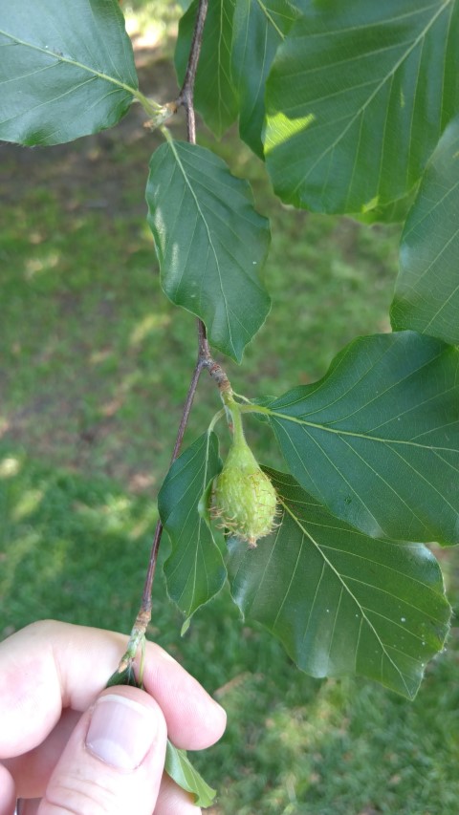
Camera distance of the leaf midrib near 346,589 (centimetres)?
22.7 centimetres.

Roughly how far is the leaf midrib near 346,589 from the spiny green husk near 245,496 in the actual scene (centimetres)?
3.3 centimetres.

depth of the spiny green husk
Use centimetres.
21.4 centimetres.

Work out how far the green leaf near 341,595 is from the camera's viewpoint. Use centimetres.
22.7 centimetres.

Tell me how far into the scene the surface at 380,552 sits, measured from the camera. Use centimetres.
22.3 centimetres.

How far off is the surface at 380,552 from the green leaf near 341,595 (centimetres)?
1.3 centimetres.

